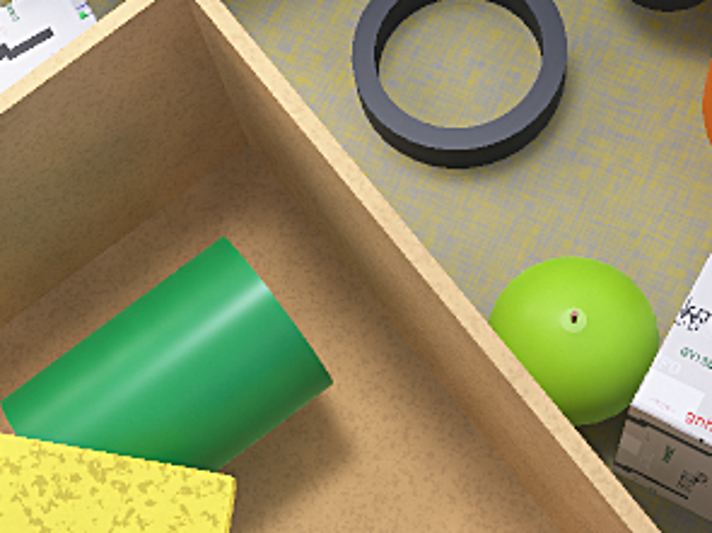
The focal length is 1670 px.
At what distance from the camera does pixel <529, 3> appear? A rough figure will do. The camera is 0.77 m from pixel <529, 3>.
Depth of the mug at <177, 372> from the viewer? A rough figure will do. Somewhere near 0.65 m.
How far is pixel <529, 3> located from the mug at <177, 372>? A rough figure will do. 0.25 m
Which one is closer to the lens, pixel <56, 114> or pixel <27, 295>, in this image? Pixel <56, 114> is closest.
how far apart pixel <27, 295> and pixel <56, 114>
A rough figure will do. Around 0.14 m, point to point.
